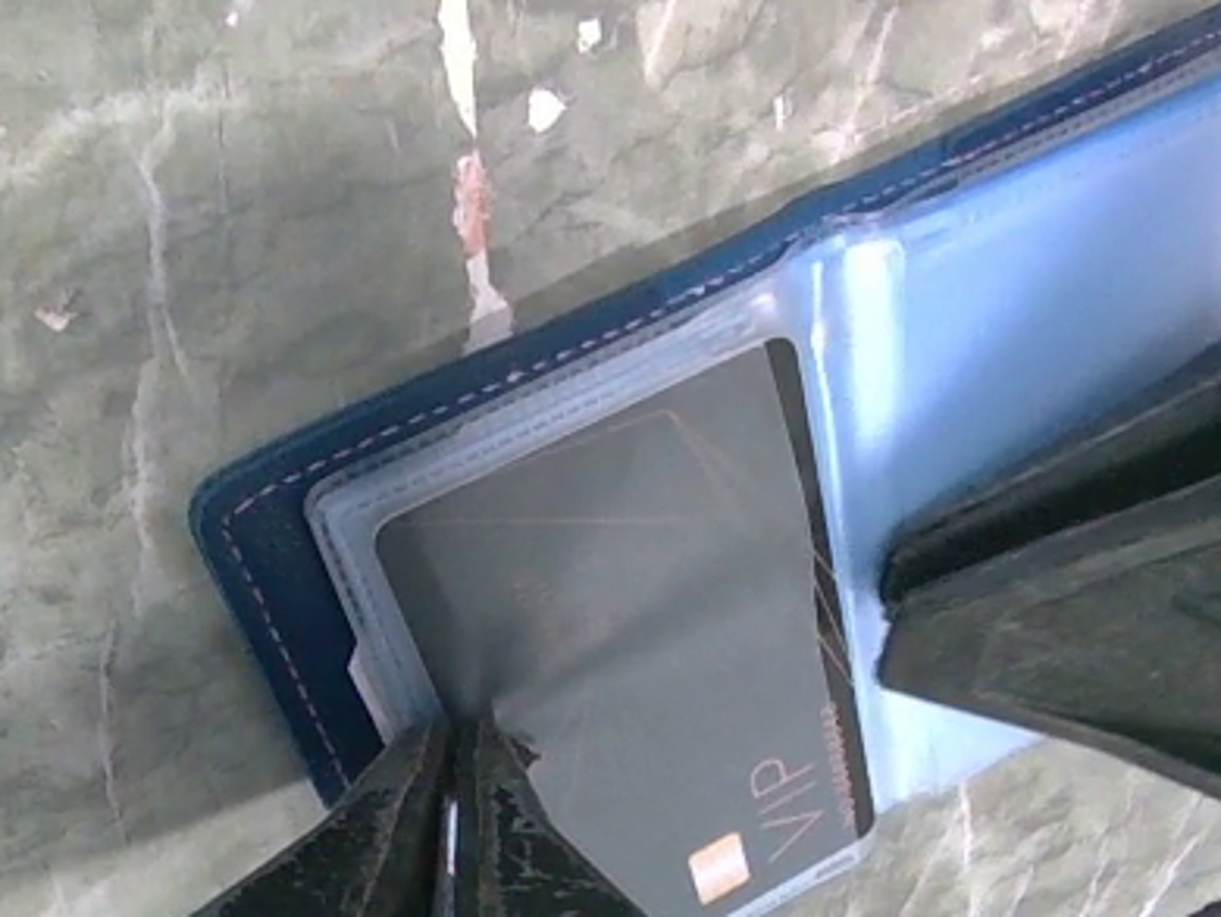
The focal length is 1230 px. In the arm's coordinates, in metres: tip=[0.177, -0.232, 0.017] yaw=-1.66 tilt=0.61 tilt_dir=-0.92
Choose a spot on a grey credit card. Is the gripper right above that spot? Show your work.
Grey credit card: pixel (624, 589)
Going straight down, the gripper lands at: (469, 714)
Gap right in the image ≈ 0.017 m
Gap up in the image ≈ 0.018 m
Image right, in the arm's axes = (cos(yaw), sin(yaw)) = (cos(-1.66), sin(-1.66)) = (-0.089, -0.996)
Image up, in the arm's axes = (-sin(yaw), cos(yaw)) = (0.996, -0.089)
Move = gap right × image right + gap up × image up = 0.017 × (-0.089, -0.996) + 0.018 × (0.996, -0.089) = (0.016, -0.019) m
New position = tip + move = (0.177, -0.232) + (0.016, -0.019) = (0.193, -0.251) m
Length of the move = √(0.016² + (-0.019)²) = 0.025 m
Lined up (within 0.02 m)? 0.025 ≥ 0.02, so no
